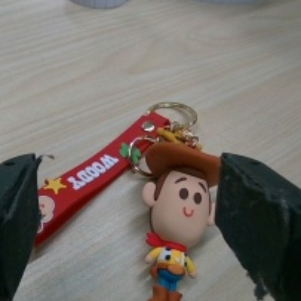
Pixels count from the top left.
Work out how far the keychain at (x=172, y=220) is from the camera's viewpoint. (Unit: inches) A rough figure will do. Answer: roughly 5 in
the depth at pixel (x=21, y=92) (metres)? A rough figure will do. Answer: roughly 0.19 m
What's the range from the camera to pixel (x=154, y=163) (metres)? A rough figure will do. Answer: roughly 0.15 m
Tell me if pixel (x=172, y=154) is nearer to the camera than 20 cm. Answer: yes
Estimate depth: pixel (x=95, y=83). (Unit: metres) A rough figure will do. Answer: roughly 0.21 m
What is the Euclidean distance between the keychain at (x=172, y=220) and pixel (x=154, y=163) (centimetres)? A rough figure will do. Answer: roughly 3 cm
